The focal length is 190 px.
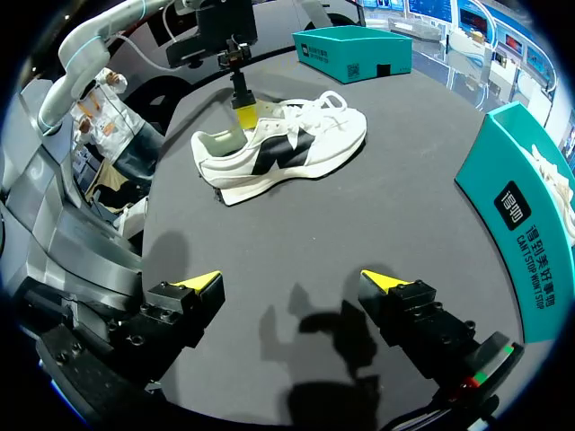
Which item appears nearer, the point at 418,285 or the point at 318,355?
the point at 418,285

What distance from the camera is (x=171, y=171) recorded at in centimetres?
43.2

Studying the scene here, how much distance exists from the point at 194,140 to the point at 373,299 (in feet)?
0.898

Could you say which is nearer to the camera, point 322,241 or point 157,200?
point 322,241

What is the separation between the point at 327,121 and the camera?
26.5 centimetres

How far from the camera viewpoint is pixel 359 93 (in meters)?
0.411

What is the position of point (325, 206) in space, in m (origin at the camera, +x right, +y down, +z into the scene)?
(0.052, -0.002, 0.272)

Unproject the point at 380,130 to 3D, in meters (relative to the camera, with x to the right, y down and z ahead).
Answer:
(0.180, -0.152, 0.324)

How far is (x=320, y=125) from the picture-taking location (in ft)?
0.858

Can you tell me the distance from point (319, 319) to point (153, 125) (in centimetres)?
282.4

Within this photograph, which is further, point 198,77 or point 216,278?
point 198,77

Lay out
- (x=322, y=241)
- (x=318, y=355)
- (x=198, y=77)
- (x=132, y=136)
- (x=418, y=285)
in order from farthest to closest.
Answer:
(x=198, y=77) → (x=132, y=136) → (x=322, y=241) → (x=318, y=355) → (x=418, y=285)

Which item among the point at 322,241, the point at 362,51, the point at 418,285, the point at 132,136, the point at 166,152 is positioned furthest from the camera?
the point at 132,136

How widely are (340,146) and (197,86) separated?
8.674 feet

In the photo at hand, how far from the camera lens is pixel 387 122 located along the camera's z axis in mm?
333

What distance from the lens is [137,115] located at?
32.86 inches

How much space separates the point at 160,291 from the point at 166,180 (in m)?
0.449

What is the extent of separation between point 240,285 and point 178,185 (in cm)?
29.3

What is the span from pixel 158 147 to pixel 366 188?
1301mm

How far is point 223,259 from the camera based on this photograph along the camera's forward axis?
26.7 cm

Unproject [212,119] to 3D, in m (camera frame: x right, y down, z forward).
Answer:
(-0.242, -0.275, 0.519)

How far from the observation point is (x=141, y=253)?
1.977 ft

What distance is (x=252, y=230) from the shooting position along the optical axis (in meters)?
0.282
